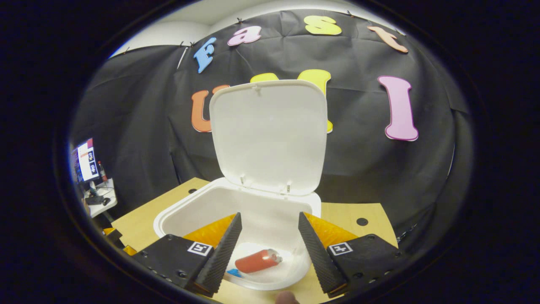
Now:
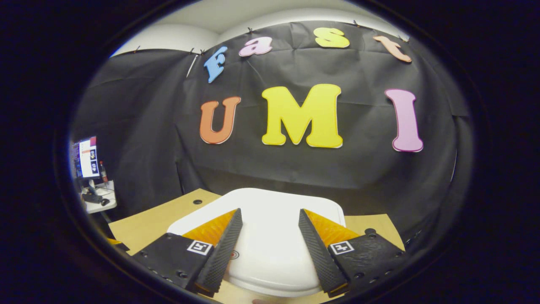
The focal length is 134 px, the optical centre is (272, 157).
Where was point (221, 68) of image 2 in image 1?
[210, 58]
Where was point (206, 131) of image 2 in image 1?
[197, 120]
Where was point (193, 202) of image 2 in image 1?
[188, 191]
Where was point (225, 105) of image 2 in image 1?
[214, 93]
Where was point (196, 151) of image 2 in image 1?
[189, 140]
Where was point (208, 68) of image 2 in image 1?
[198, 59]
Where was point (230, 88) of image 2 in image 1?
[219, 77]
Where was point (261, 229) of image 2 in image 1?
hidden
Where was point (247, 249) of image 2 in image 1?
hidden
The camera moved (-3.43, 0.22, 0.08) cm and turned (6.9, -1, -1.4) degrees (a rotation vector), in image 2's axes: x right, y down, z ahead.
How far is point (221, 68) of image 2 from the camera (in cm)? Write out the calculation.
Match in image 1: (210, 58)
Lens distortion: too large to triangulate
Estimated depth ≈ 68.7 cm
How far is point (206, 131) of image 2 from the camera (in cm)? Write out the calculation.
Match in image 1: (197, 120)
Lens distortion: too large to triangulate
Estimated depth ≈ 75.2 cm
